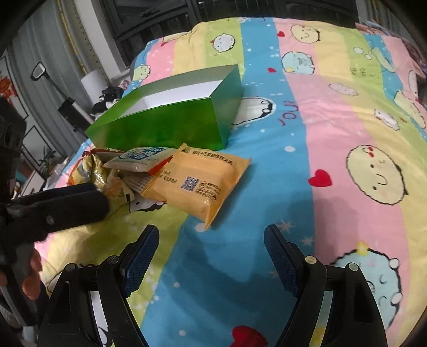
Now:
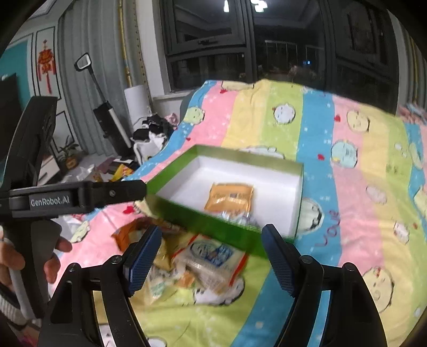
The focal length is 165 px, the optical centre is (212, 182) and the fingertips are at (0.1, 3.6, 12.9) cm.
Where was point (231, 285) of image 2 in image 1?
[155, 173]
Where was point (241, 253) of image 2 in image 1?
[173, 149]
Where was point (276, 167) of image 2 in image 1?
[212, 77]
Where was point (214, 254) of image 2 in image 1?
[141, 153]
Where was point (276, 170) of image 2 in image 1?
[214, 80]
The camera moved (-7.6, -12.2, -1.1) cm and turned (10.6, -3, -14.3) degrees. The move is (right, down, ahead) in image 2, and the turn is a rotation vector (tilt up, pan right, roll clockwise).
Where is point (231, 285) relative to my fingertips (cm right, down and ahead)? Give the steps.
In image 1: (155, 173)
Lens distortion: too large to triangulate
Depth ≈ 18.0 cm
Right of the camera ≈ 2.5 cm
Down from the camera ≈ 13.1 cm
Offset = (right, down, depth) - fingertips = (2.5, 13.1, 18.0) - (0.1, 3.6, 12.9) = (2.4, 9.5, 5.1) cm
Would the fingertips close on that exact spot? no
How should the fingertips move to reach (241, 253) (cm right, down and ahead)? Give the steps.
In image 1: (173, 149)
Lens distortion: too large to triangulate
Depth ≈ 23.1 cm
Right of the camera ≈ 4.4 cm
Down from the camera ≈ 10.8 cm
Offset = (right, down, depth) - fingertips = (4.4, 10.8, 23.1) - (0.1, 3.6, 12.9) = (4.3, 7.2, 10.2) cm
Would the fingertips close on that exact spot? no
